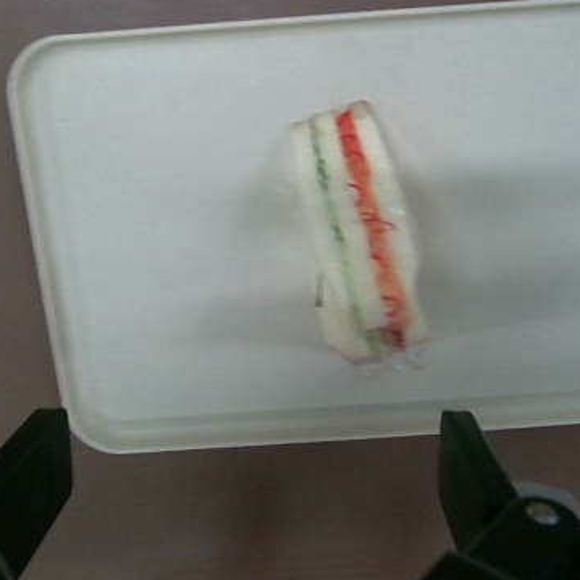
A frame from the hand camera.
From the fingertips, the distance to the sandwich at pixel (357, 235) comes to 16.8 centimeters.
